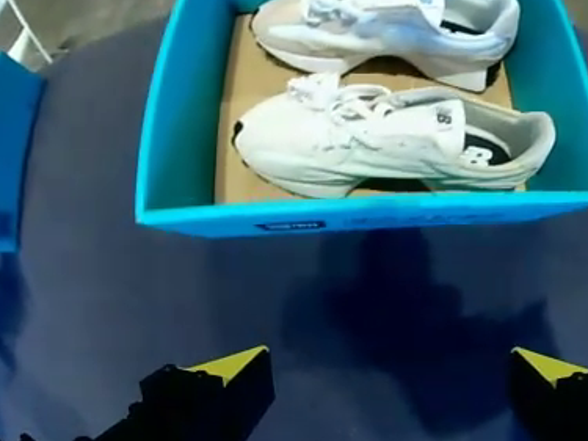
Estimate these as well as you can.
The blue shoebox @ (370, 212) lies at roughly 0.22 meters from the camera.
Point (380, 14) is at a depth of 0.25 meters.
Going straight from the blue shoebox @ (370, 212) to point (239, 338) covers 0.21 meters.
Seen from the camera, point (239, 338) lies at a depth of 0.34 meters.
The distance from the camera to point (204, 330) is 0.35 meters.
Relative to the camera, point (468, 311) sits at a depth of 0.31 meters.
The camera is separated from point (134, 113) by 0.40 meters.
